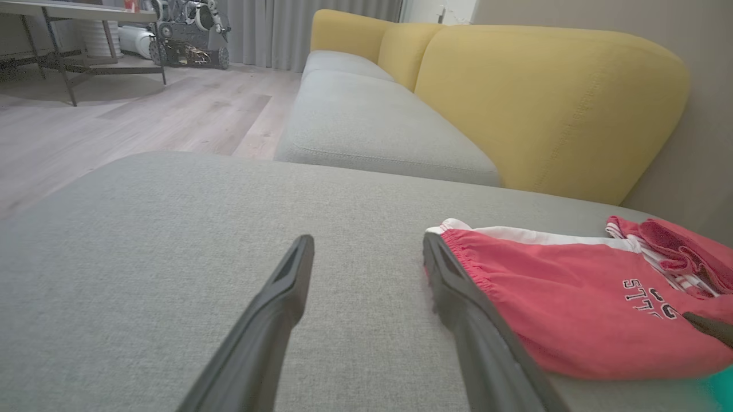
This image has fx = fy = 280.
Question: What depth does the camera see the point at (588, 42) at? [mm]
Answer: roughly 578 mm

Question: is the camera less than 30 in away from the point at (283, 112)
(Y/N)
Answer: N

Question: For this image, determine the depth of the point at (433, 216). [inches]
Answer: roughly 14.0 in

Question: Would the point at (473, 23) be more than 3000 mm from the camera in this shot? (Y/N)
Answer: N

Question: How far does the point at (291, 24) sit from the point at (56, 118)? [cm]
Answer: roughly 259.1 cm

